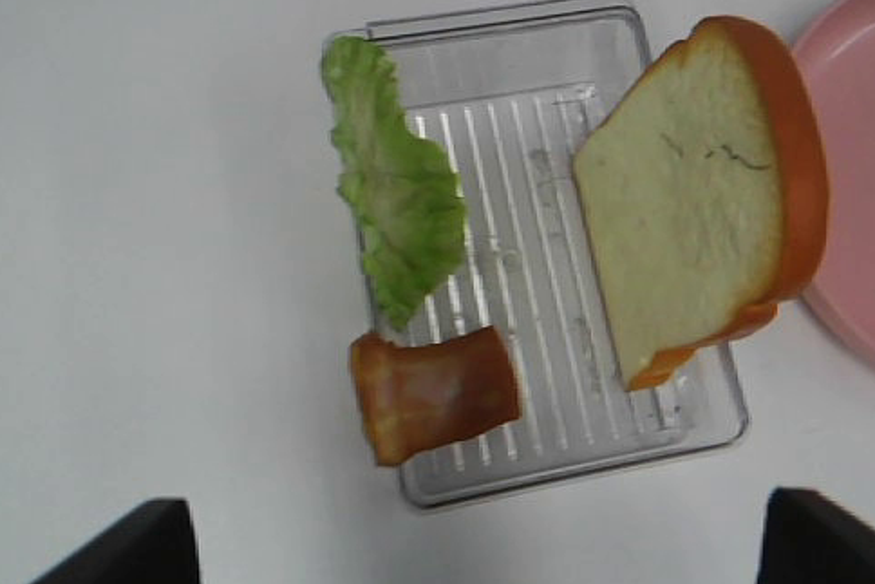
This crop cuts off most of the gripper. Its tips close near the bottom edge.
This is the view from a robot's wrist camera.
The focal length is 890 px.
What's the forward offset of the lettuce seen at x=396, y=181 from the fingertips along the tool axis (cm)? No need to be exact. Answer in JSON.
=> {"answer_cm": 27}
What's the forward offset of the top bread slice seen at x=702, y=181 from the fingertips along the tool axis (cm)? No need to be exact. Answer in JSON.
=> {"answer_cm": 20}
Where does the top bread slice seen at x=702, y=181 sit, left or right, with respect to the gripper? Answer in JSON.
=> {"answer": "right"}
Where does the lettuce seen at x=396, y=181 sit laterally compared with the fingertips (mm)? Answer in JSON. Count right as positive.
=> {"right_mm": -30}
